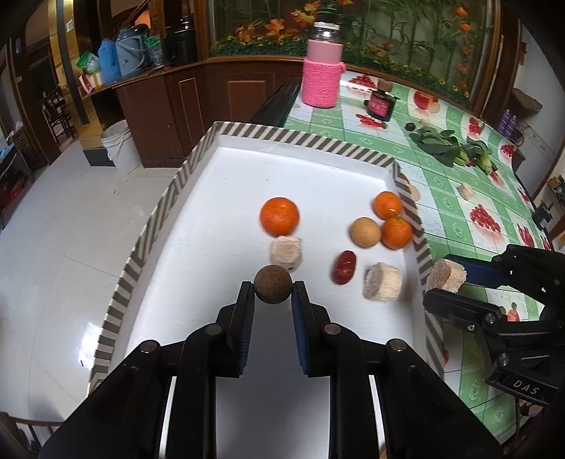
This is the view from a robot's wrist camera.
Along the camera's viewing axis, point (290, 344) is 5 in out.
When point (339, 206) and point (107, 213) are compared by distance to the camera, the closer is point (339, 206).
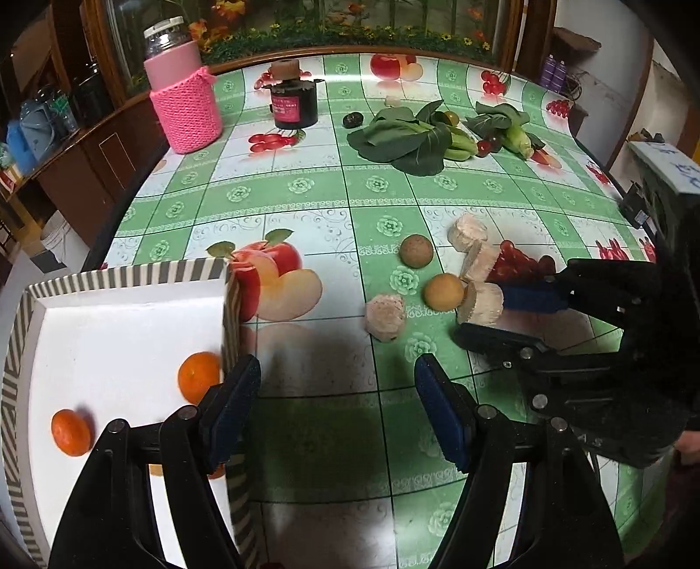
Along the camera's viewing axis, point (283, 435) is 5 in out.
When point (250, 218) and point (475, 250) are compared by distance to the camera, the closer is point (475, 250).
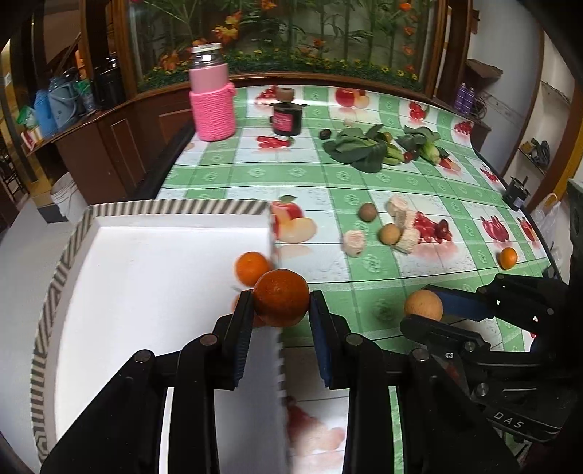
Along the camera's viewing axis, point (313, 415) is 5 in out.
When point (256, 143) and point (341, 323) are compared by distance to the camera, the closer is point (341, 323).
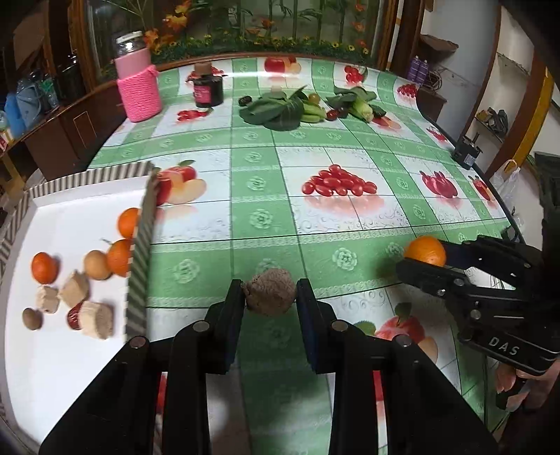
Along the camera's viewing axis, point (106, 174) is 7 in out.
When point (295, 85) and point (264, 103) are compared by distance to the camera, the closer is point (264, 103).
